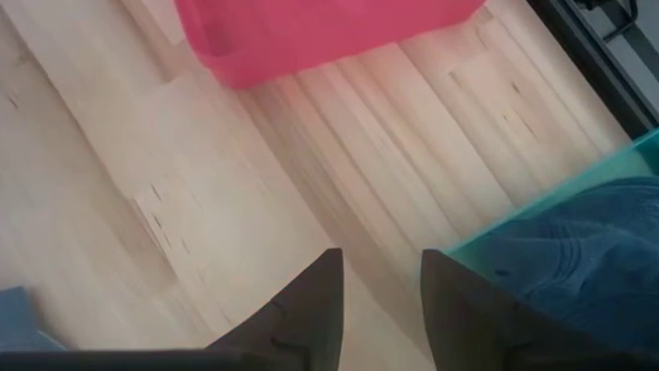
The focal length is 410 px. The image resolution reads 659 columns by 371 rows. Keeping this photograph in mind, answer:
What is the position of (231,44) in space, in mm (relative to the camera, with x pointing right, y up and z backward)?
(-81, 117, -348)

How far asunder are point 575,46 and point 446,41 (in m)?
0.118

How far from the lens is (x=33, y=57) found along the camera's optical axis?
33.5cm

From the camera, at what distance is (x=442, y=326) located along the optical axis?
0.089m

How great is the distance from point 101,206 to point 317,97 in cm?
18.8

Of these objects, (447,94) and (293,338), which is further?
(447,94)

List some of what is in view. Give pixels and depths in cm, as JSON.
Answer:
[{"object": "dark blue hat", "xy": [615, 258], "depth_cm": 24.9}]

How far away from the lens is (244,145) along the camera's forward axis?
0.333 meters

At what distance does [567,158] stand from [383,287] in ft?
0.658

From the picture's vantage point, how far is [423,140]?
1.131 ft

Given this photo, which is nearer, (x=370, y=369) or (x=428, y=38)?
(x=370, y=369)

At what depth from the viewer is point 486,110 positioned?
1.162ft

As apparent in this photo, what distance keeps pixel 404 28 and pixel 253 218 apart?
0.649ft

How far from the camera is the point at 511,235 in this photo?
0.852ft

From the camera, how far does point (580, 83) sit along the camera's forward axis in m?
0.366

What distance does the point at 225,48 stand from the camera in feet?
1.139

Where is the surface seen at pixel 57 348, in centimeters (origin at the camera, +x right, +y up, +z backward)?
(-18.7, -11.3, -28.6)

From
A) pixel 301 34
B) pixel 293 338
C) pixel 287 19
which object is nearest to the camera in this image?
pixel 293 338
